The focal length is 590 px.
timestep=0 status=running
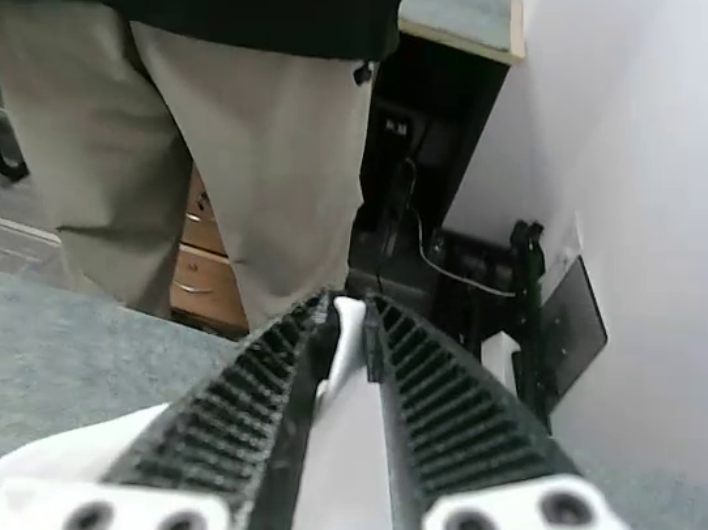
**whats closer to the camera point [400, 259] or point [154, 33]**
I'd say point [154, 33].

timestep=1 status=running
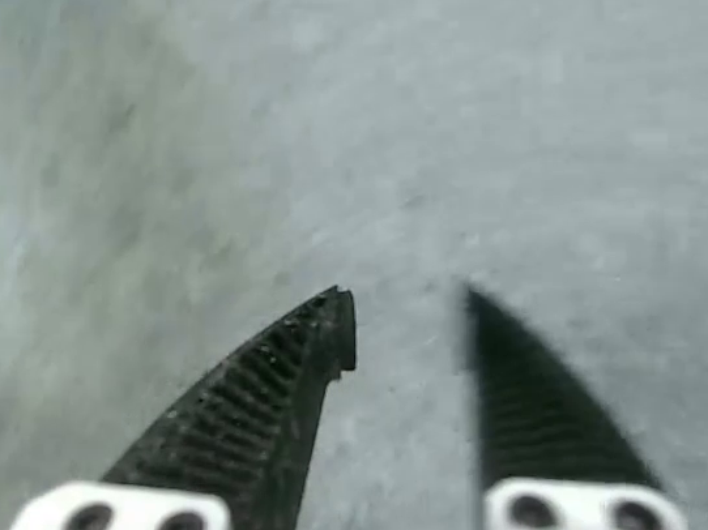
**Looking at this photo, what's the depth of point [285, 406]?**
It's 3.7 inches away.

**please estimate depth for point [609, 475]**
Maybe 3.3 inches.

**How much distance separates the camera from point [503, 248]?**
Close to 10.5 inches.

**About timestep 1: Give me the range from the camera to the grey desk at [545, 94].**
Its depth is about 10.4 inches.

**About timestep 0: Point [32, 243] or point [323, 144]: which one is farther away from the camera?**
Point [32, 243], by depth.

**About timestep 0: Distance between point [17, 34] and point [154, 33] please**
Close to 5.3 inches.

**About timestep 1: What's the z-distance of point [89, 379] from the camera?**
Approximately 10.4 inches.

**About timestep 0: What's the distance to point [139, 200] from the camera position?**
27.4 inches.

